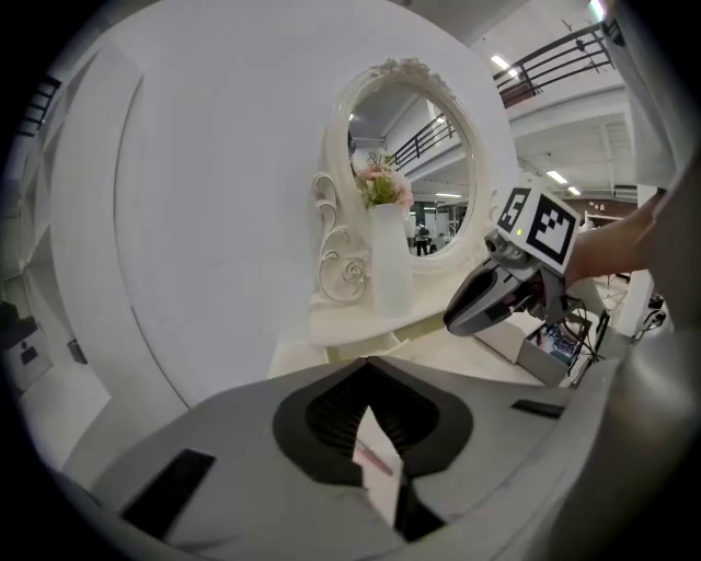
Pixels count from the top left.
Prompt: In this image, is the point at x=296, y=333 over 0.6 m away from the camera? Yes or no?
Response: No

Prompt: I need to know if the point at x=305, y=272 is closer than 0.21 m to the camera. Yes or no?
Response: No

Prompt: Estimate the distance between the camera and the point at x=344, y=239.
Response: 0.383 m

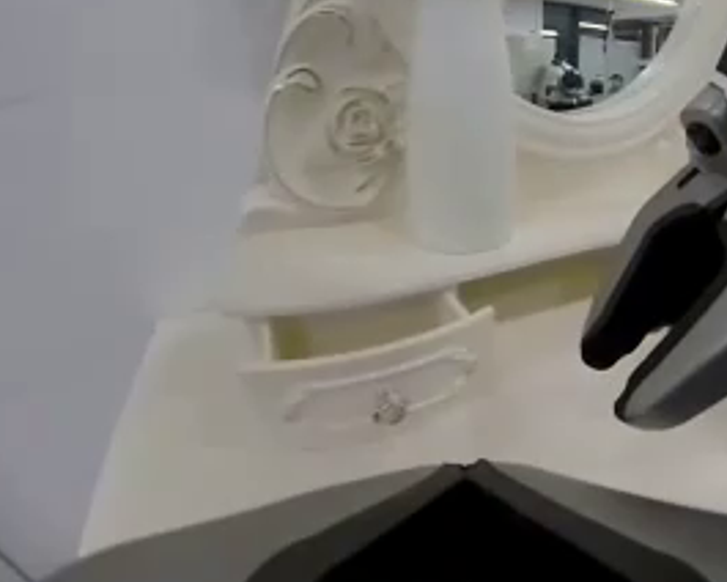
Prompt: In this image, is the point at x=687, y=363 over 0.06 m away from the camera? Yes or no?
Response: Yes

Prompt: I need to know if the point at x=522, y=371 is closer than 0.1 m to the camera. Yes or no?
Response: No

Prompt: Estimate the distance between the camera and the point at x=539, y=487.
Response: 0.089 m

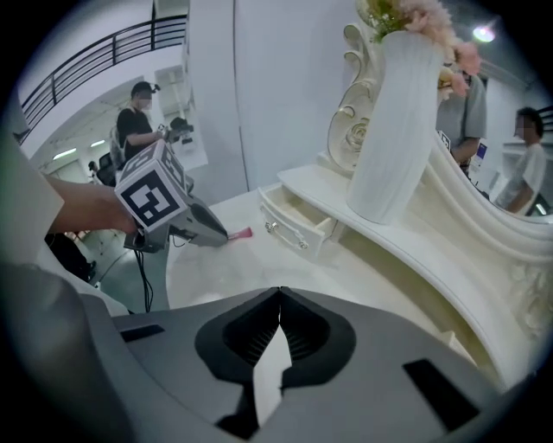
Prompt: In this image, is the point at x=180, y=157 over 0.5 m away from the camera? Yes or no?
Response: Yes

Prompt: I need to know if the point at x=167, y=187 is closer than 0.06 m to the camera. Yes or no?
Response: No

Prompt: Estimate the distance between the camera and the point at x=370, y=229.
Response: 0.156 m

